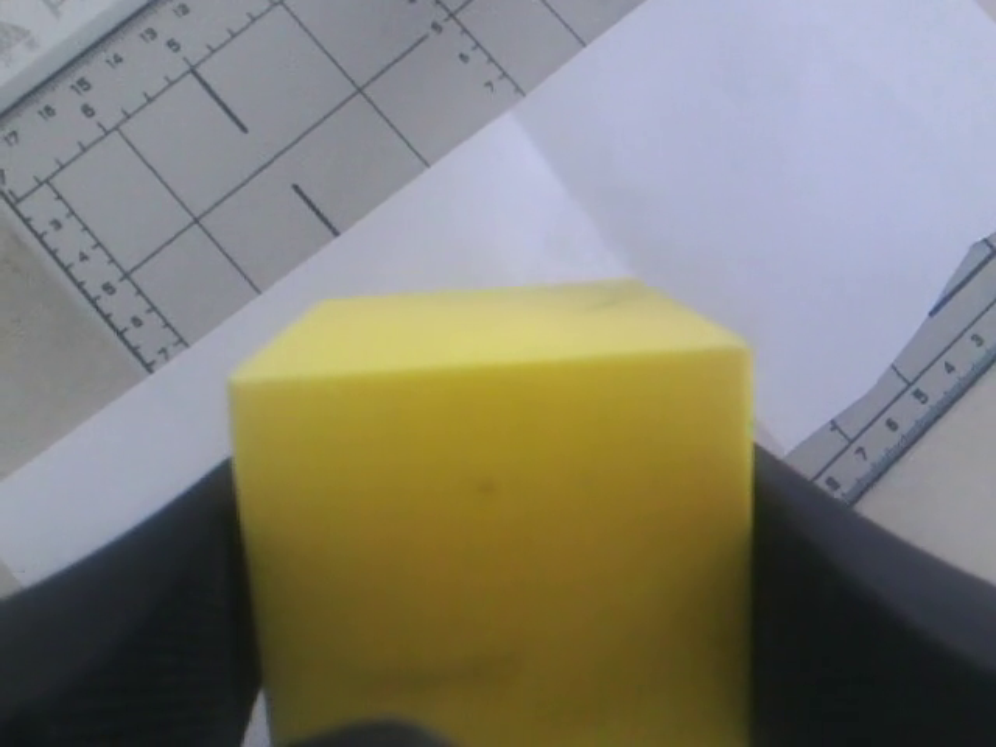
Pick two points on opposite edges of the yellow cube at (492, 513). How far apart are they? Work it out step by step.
True span ≈ 6.5 cm
Edge pixels: (241, 513), (750, 513)
Span in pixels = 750 - 241 = 509 px
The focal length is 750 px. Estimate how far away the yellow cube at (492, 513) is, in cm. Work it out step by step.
Depth = focal length × true span / span in pixels = 750 × 6.5 / 509 = 9.6 cm
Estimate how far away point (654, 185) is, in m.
0.189
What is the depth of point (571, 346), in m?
0.101
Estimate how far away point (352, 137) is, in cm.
18.8
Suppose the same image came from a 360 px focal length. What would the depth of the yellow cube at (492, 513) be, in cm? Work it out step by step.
Depth = focal length × true span / span in pixels = 360 × 6.5 / 509 = 4.6 cm
